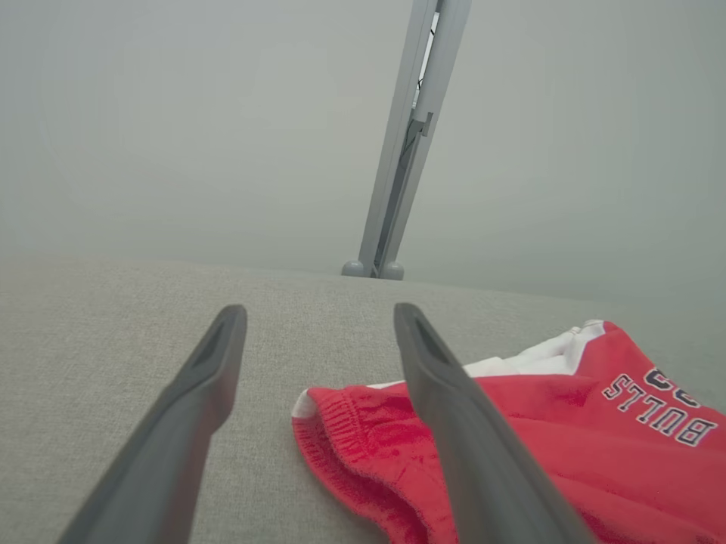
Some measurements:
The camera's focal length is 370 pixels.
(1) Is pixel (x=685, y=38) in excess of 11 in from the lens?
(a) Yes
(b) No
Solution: (a) Yes
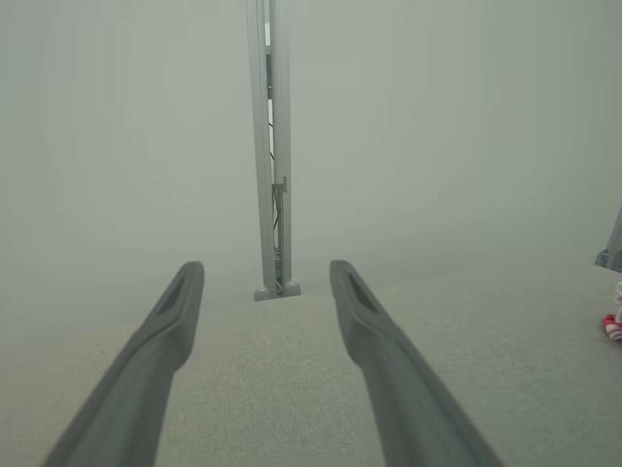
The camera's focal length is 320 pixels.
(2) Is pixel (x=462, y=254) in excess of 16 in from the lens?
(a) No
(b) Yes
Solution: (b) Yes
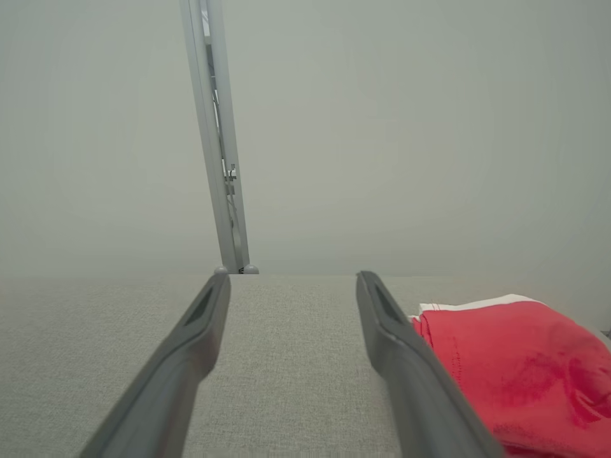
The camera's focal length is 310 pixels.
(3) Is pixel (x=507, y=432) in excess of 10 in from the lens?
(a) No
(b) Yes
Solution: (a) No
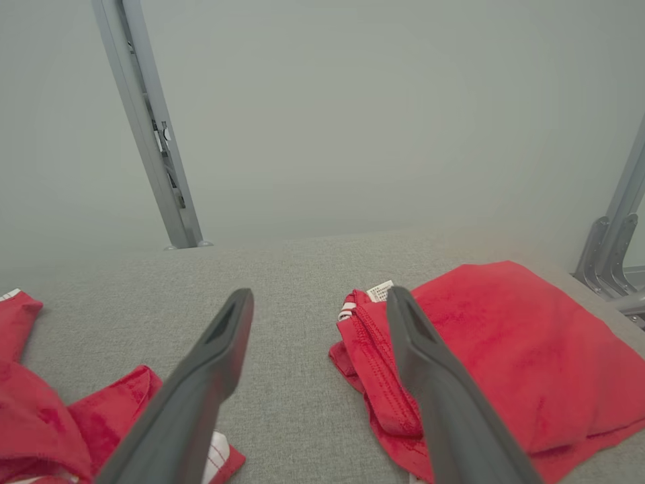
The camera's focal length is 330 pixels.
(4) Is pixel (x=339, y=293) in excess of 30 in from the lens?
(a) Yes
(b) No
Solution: (b) No
